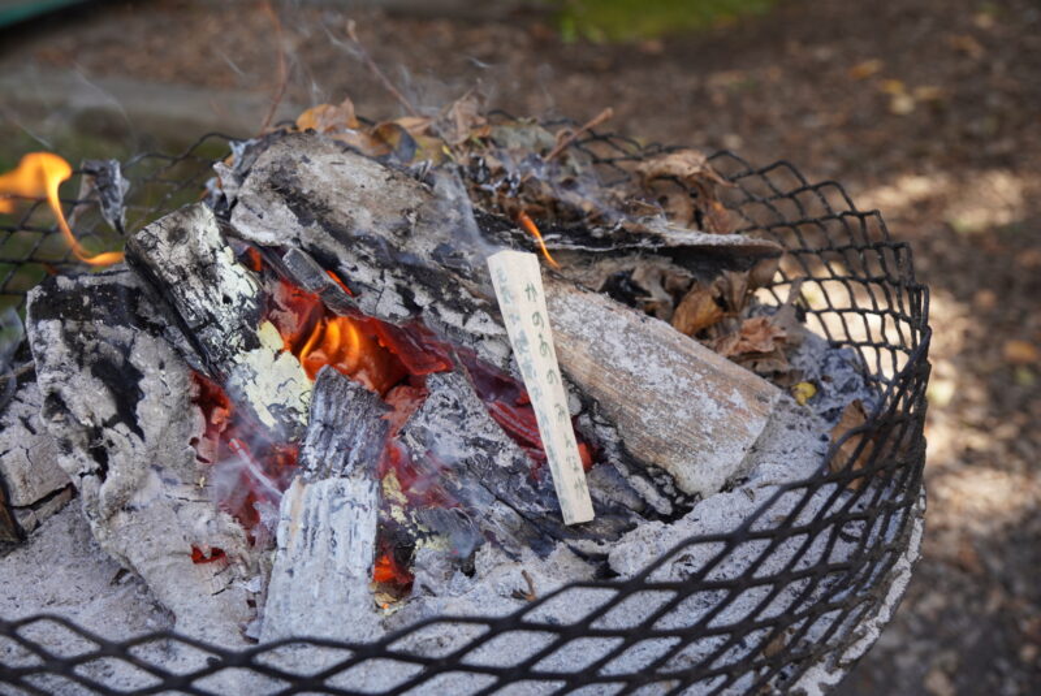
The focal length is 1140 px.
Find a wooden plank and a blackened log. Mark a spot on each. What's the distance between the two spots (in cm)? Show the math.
Wooden plank: at (540, 374), depth ≈ 65.8 cm
Blackened log: at (135, 446), depth ≈ 65.6 cm
Difference across the image ≈ 23.6 cm
Depth difference = 65.8 − 65.6 = 0.2 cm
Distance = √(difference across the image² + depth difference²) = √(23.6² + 0.2²) = 23.6 cm
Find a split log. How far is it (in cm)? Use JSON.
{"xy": [466, 311], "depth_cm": 67.9}
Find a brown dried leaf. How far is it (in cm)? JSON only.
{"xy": [692, 181], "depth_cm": 82.3}
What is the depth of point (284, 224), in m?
0.686
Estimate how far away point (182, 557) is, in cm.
64.5
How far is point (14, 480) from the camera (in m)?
0.676
